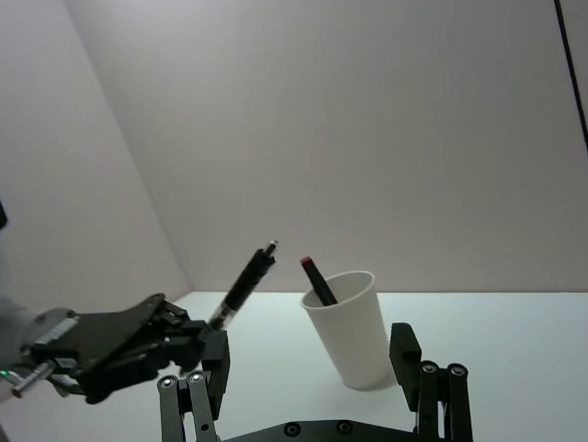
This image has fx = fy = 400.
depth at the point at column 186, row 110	81.1 centimeters
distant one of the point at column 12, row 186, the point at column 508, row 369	the point at column 12, row 186
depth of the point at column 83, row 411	66.0 centimeters
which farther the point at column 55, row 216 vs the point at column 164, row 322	the point at column 55, row 216
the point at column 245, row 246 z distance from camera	86.2 centimeters
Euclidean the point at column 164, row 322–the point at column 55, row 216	73.1 centimeters
